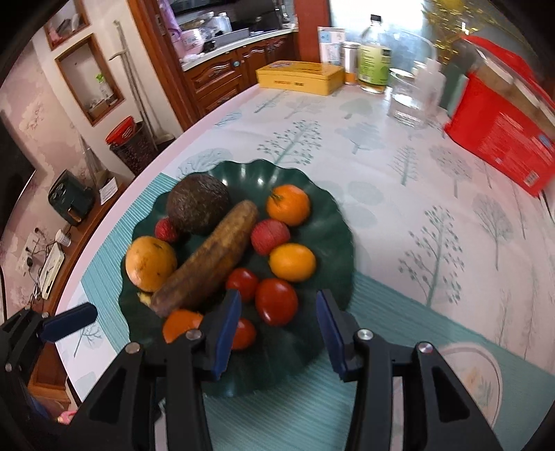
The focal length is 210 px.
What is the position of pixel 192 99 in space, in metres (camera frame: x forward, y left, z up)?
(0.901, 0.467, 0.759)

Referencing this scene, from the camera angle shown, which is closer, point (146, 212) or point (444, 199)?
point (444, 199)

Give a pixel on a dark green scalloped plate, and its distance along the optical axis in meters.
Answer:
(330, 208), 0.193 meters

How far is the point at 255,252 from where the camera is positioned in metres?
0.20

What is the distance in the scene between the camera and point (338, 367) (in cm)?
7.0

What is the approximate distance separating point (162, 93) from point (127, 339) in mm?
1228

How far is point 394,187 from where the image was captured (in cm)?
22.5

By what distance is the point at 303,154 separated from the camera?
0.27 metres

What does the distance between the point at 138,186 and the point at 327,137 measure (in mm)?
318

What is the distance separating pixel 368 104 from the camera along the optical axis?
329mm

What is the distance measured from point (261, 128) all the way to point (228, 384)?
34.6 cm

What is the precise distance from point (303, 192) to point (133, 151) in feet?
3.88

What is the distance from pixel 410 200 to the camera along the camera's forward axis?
21.4 centimetres

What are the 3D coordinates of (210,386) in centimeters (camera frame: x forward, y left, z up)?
(12.9, 5.2, -11.4)

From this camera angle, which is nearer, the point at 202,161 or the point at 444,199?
the point at 444,199

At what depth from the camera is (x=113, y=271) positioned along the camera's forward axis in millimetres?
223

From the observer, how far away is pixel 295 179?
8.52 inches

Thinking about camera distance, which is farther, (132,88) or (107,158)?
(107,158)

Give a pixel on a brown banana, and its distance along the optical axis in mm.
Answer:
(208, 260), 165 mm
